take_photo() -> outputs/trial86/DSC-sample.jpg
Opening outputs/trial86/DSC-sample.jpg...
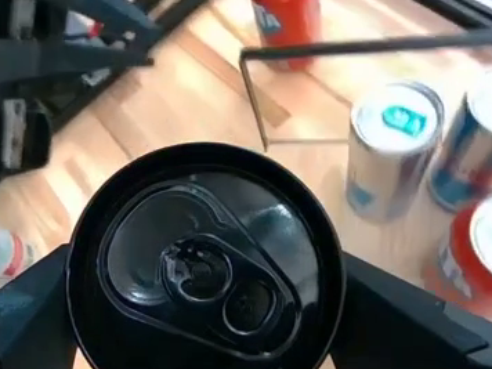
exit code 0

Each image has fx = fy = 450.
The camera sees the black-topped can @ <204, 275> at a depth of 0.088 m.
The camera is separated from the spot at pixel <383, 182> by 0.323 m.
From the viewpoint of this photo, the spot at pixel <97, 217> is 0.089 m away.
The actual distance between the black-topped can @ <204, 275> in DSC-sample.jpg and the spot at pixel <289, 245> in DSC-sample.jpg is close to 0.018 m.
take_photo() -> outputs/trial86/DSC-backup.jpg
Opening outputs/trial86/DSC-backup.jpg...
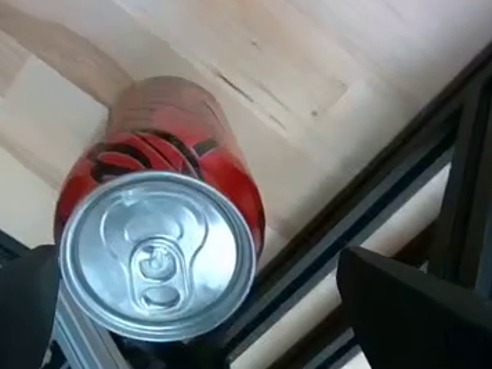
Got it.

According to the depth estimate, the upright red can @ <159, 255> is 0.121 m from the camera.
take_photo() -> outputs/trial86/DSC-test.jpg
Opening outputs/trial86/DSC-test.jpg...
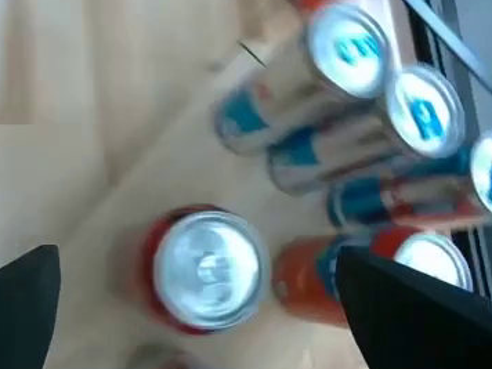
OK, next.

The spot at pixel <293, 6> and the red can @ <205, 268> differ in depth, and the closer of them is the red can @ <205, 268>.
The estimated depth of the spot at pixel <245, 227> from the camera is 0.222 m.
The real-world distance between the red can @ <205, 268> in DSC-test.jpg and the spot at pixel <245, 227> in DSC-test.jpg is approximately 0.030 m.
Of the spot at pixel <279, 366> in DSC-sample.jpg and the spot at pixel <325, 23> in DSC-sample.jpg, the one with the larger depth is the spot at pixel <325, 23> in DSC-sample.jpg.
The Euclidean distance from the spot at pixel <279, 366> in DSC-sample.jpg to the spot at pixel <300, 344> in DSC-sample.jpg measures 0.006 m.
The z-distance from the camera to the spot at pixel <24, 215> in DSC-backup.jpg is 0.241 m.
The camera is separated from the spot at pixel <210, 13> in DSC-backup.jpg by 0.216 m.
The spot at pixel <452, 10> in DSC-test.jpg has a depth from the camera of 1.834 m.
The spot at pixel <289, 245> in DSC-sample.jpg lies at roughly 0.093 m from the camera.
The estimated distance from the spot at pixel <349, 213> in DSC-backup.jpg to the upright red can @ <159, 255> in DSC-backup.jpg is 0.149 m.
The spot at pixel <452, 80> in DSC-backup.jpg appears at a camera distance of 0.246 m.
